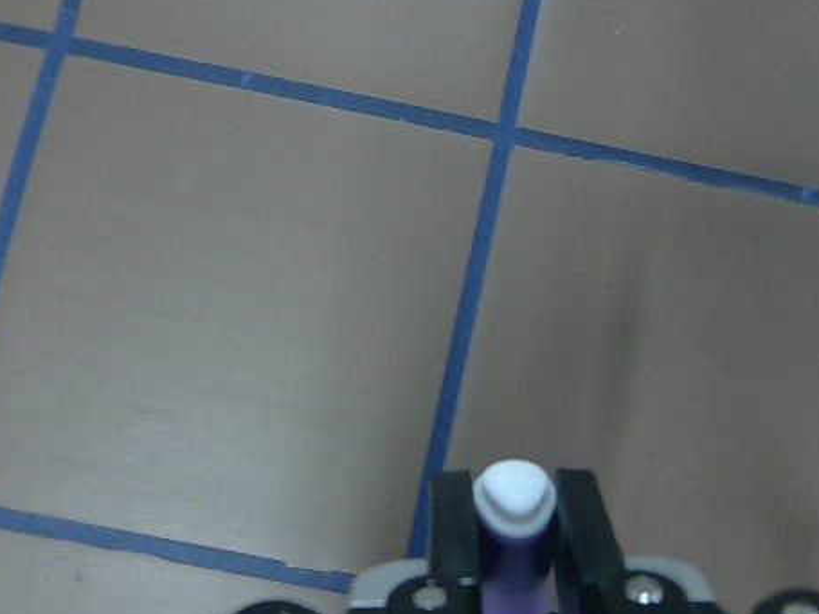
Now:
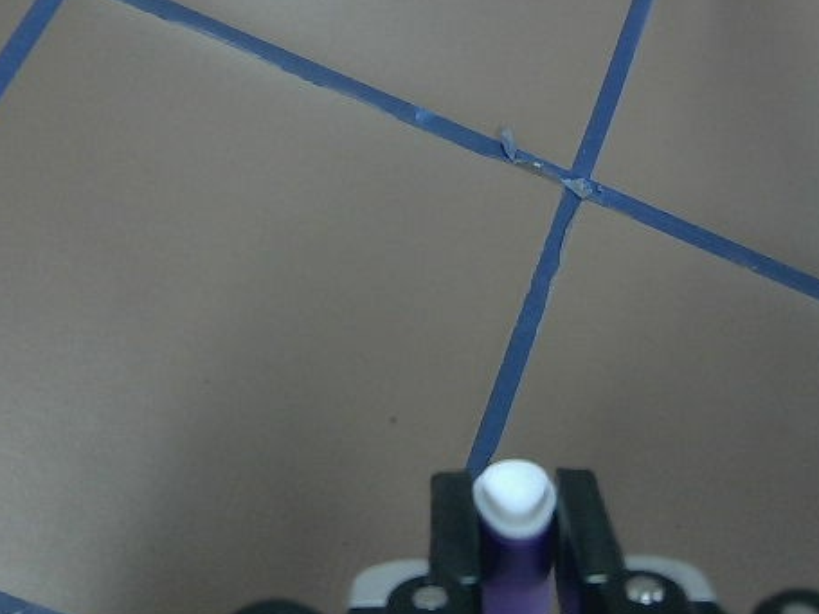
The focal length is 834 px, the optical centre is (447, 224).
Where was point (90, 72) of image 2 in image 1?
[546, 219]
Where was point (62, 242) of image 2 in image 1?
[567, 361]
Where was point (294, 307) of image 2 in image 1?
[746, 376]
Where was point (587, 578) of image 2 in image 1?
on the gripper
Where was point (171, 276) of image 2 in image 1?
[651, 371]
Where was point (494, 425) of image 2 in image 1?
out of view
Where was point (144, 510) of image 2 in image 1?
[680, 547]
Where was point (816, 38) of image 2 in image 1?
out of view
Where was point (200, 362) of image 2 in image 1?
[689, 433]
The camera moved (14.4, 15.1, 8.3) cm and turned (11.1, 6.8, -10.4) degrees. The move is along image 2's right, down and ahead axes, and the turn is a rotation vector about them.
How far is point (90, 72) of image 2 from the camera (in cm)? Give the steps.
Match in image 1: (546, 219)
Lens distortion: small
Without the rotation = (546, 219) rotated by (-11.1, -6.8, 10.4) degrees = (432, 391)
Disparity in x = 432 - 90 = 342 px
Pixels from centre = 432 - 447 = -15 px
Depth = (focal length × move right - pixels from centre × move ahead) / disparity = (834 × 14.4 - (-15) × 8.3) / 342 = (12009.6 - (-124.5)) / 342 = 12134.1 / 342 = 35.5 cm
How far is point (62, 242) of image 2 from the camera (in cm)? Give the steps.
Match in image 1: (567, 361)
Lens distortion: small
Without the rotation = (567, 361) rotated by (-11.1, -6.8, 10.4) degrees = (428, 544)
Disparity in x = 428 - 62 = 366 px
Pixels from centre = 428 - 447 = -19 px
Depth = (focal length × move right - pixels from centre × move ahead) / disparity = (834 × 14.4 - (-19) × 8.3) / 366 = (12009.6 - (-157.7)) / 366 = 12167.3 / 366 = 33.2 cm
